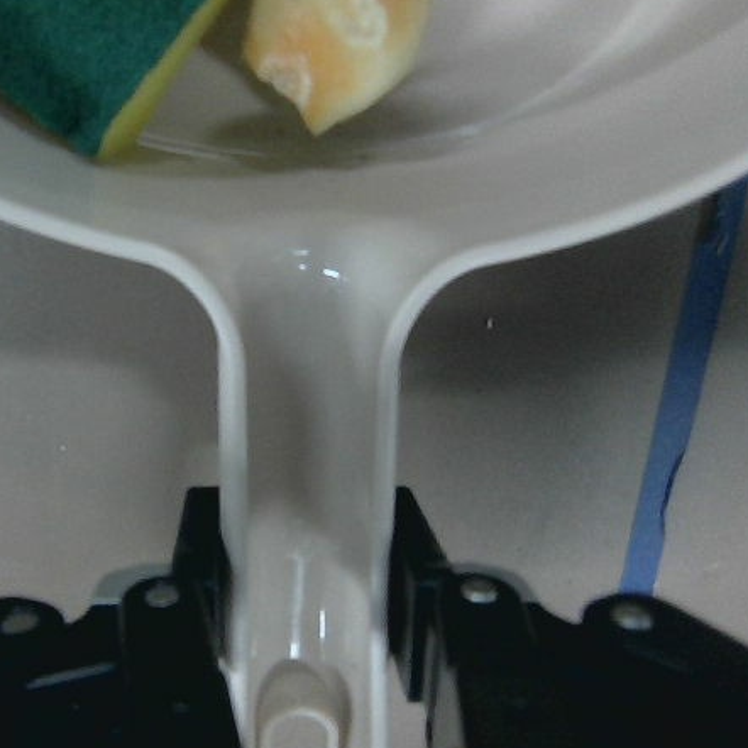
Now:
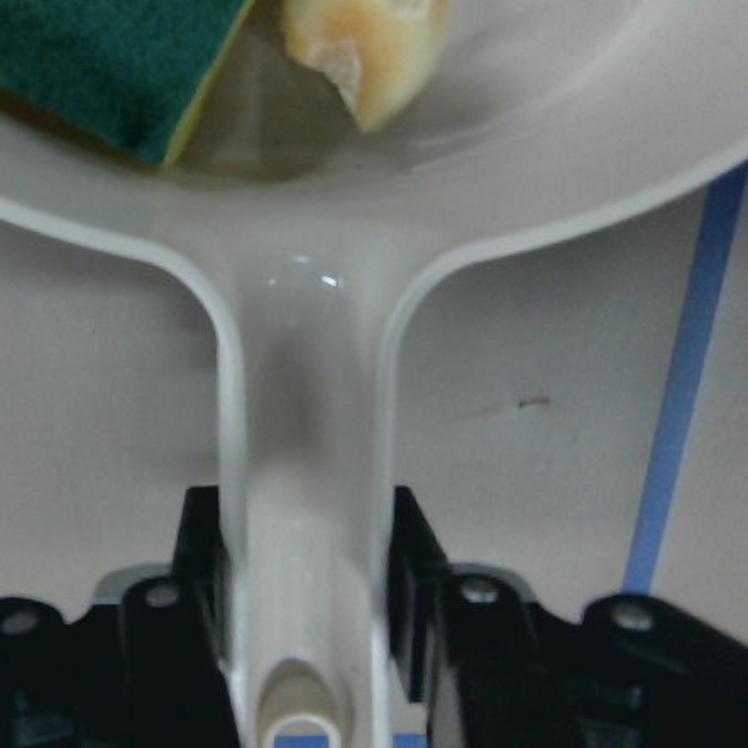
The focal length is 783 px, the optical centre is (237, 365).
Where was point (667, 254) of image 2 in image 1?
out of view
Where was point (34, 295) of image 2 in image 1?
out of view
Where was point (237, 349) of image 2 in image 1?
moved
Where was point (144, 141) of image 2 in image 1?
moved
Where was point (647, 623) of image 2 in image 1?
on the gripper
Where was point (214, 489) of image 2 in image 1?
on the gripper
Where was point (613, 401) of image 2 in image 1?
out of view
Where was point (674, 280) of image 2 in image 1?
out of view
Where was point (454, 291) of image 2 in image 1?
out of view
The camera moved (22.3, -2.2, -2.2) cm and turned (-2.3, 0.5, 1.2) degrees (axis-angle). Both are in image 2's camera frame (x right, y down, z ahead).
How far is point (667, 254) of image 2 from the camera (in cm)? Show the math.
In image 1: out of view, so can't triangulate
Depth by eye ≈ 21.8 cm
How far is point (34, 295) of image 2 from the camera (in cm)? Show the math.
In image 1: out of view, so can't triangulate
Depth by eye ≈ 21.9 cm
